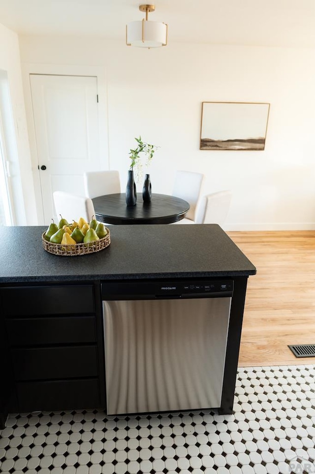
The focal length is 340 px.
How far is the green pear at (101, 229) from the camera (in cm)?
181.2
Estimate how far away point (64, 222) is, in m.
1.804
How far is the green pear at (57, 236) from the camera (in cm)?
169.7
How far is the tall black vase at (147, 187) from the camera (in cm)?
332.4
